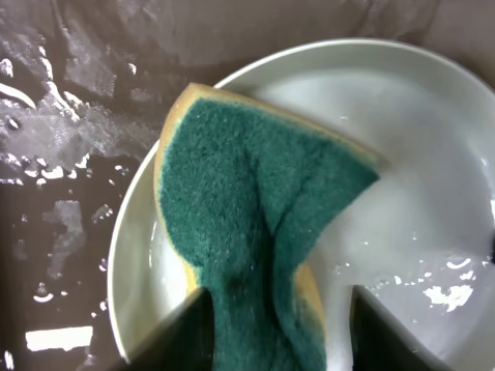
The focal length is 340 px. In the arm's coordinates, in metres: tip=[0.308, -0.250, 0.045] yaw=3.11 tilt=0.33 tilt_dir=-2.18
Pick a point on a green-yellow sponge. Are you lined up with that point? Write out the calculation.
Green-yellow sponge: pixel (262, 220)
Going straight down, the gripper lands at: (267, 270)
Error right in the image ≈ -0.001 m
Error up in the image ≈ 0.016 m
Image right, in the arm's axes = (cos(yaw), sin(yaw)) = (cos(3.11), sin(3.11)) = (-1.000, 0.032)
Image up, in the arm's axes = (-sin(yaw), cos(yaw)) = (-0.032, -1.000)
Move = error right × image right + error up × image up = -0.001 × (-1.000, 0.032) + 0.016 × (-0.032, -1.000) = (0.000, -0.016) m
Target = tip + move = (0.308, -0.250) + (0.000, -0.016) = (0.308, -0.266) m
Distance to move = √(0.000² + (-0.016)²) = 0.016 m
Lined up (within 0.02 m)? 0.016 < 0.02, so yes
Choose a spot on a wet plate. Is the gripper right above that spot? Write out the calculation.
Wet plate: pixel (447, 174)
Going straight down, the gripper lands at: (267, 270)
Error right in the image ≈ 0.091 m
Error up in the image ≈ 0.027 m
Image right, in the arm's axes = (cos(yaw), sin(yaw)) = (cos(3.11), sin(3.11)) = (-1.000, 0.032)
Image up, in the arm's axes = (-sin(yaw), cos(yaw)) = (-0.032, -1.000)
Move = error right × image right + error up × image up = 0.091 × (-1.000, 0.032) + 0.027 × (-0.032, -1.000) = (-0.092, -0.024) m
Target = tip + move = (0.308, -0.250) + (-0.092, -0.024) = (0.216, -0.274) m
Distance to move = √((-0.092)² + (-0.024)²) = 0.095 m
Lined up (within 0.02 m)? 0.095 ≥ 0.02, so no
